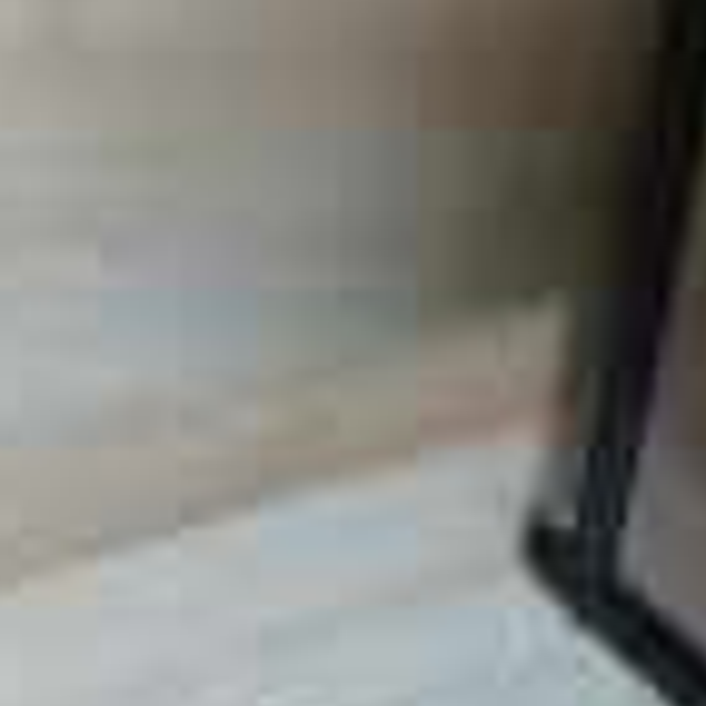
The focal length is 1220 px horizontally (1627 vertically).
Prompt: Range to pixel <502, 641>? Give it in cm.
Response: The camera is 48.9 centimeters from pixel <502, 641>.

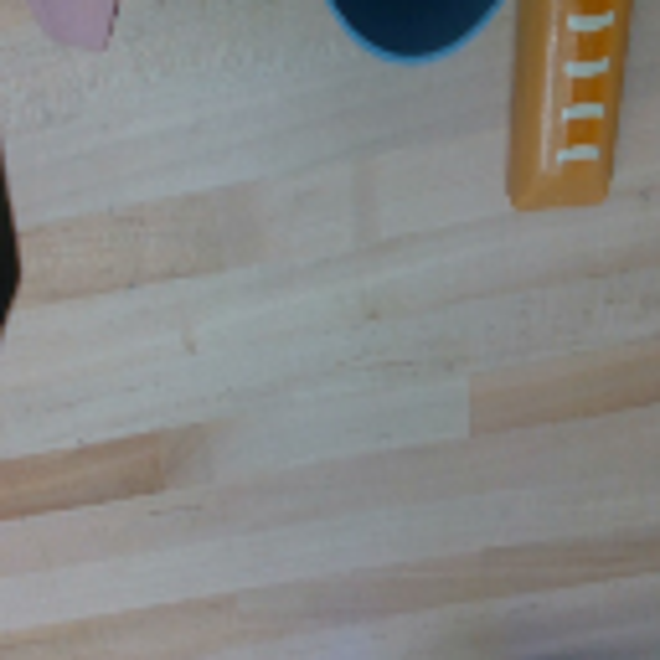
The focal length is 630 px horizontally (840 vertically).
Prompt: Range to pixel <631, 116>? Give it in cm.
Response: The camera is 32.5 centimeters from pixel <631, 116>.

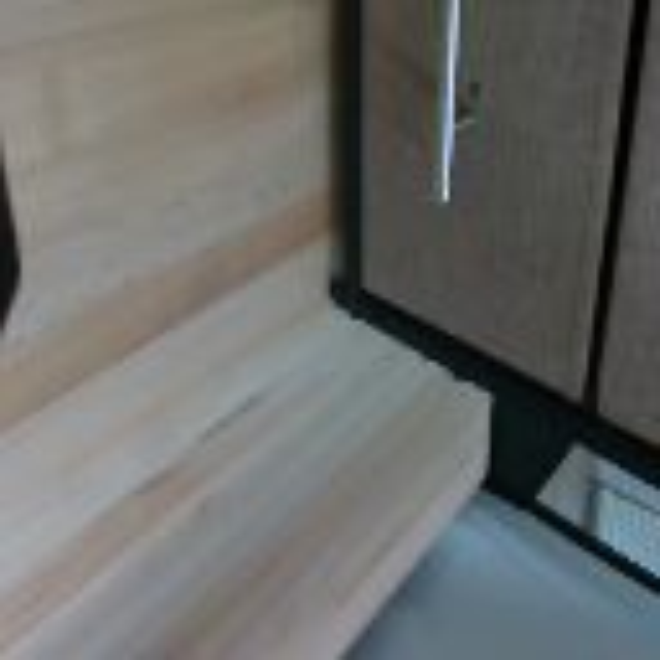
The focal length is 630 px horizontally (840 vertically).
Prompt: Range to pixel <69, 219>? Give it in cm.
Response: The camera is 38.4 centimeters from pixel <69, 219>.

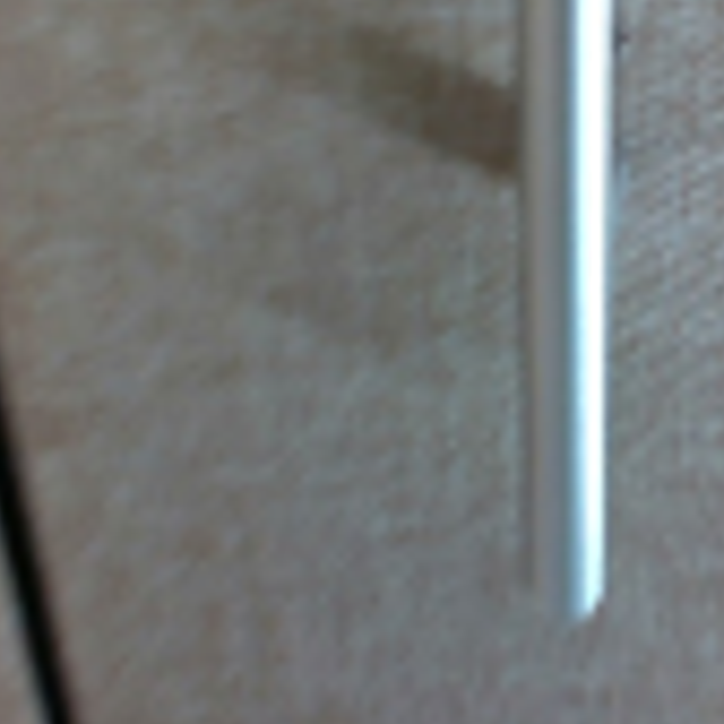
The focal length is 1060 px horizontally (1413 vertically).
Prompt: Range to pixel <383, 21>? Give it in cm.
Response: The camera is 15.7 centimeters from pixel <383, 21>.

